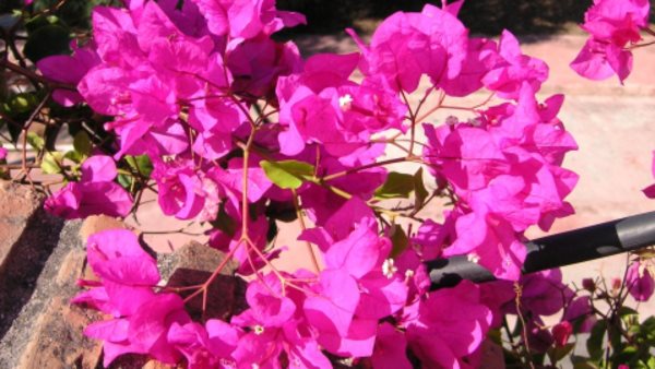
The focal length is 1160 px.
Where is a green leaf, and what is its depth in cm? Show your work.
Pixel: (287, 173)
Opposite edges: (262, 168), (312, 175)
Apparent span = sqrt((312 - 262)^2 + (175 - 168)^2) = 50 px
Actual span ≈ 3.4 cm
Distance from the camera = focal length * actual span / apparent span = 1160 * 3.4 / 50 = 78.9 cm
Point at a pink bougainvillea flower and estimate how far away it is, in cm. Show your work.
Pixel: (334, 107)
Opposite edges: (280, 108), (405, 107)
Apparent span = sqrt((405 - 280)^2 + (108 - 107)^2) = 125 px
Actual span ≈ 8.4 cm
Distance from the camera = focal length * actual span / apparent span = 1160 * 8.4 / 125 = 78.0 cm
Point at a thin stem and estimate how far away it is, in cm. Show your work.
Pixel: (365, 167)
Opposite edges: (320, 179), (409, 157)
Apparent span = sqrt((409 - 320)^2 + (179 - 157)^2) = 92 px
Actual span ≈ 6.2 cm
Distance from the camera = focal length * actual span / apparent span = 1160 * 6.2 / 92 = 78.2 cm
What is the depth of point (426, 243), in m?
0.897
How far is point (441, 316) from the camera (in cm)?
83.3
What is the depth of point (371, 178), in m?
0.856
